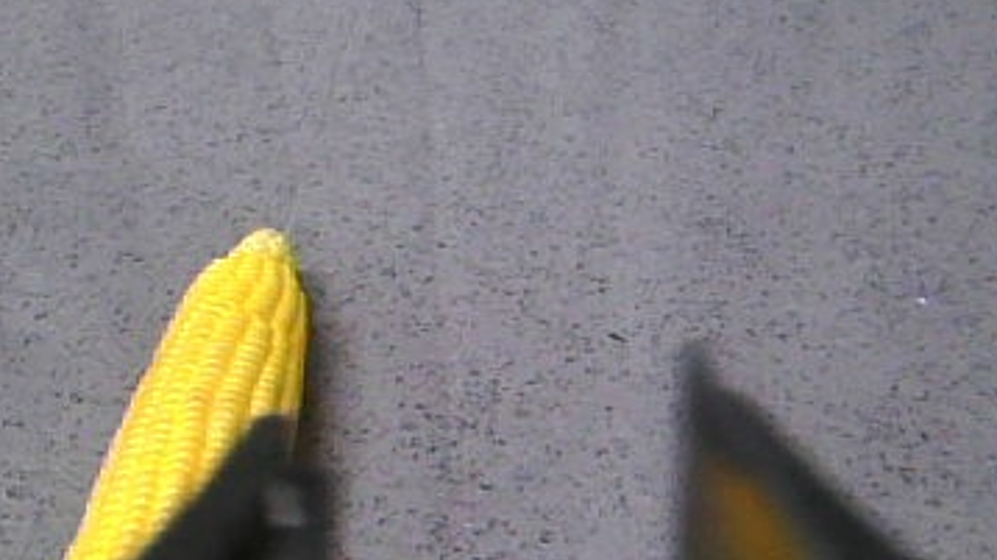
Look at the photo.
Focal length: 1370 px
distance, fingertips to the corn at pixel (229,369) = 11.0 in
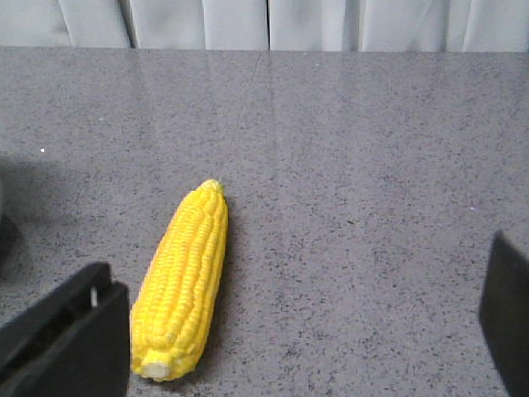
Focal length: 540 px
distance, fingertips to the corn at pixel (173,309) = 9.2 in
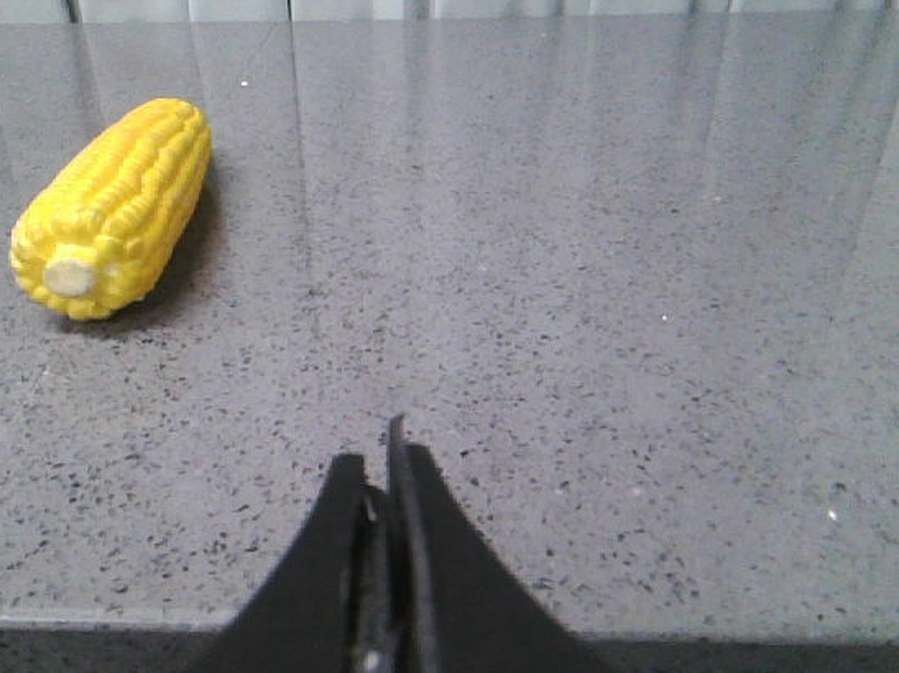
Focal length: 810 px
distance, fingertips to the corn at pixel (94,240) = 7.2 in
